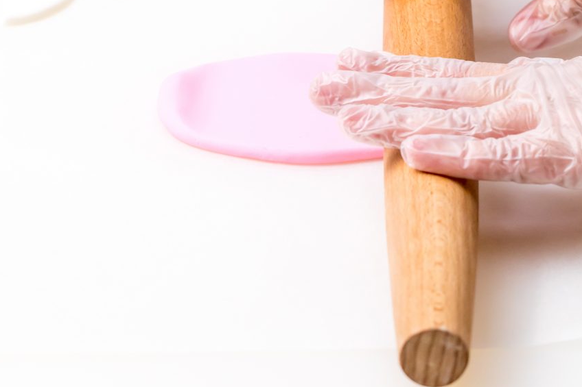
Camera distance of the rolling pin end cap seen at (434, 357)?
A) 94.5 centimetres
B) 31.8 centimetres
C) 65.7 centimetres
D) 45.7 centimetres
D) 45.7 centimetres
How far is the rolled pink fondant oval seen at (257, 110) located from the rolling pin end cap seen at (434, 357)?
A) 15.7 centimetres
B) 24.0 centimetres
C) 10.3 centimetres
A) 15.7 centimetres
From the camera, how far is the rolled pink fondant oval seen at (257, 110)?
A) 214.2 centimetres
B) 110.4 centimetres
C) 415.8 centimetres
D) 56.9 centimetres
D) 56.9 centimetres
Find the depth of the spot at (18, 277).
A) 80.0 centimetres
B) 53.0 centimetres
B) 53.0 centimetres
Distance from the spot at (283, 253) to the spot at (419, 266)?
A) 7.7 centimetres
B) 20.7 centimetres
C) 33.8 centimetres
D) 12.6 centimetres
A) 7.7 centimetres
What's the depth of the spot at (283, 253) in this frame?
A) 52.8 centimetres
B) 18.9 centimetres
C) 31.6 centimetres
A) 52.8 centimetres
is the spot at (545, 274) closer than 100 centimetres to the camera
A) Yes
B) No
A) Yes
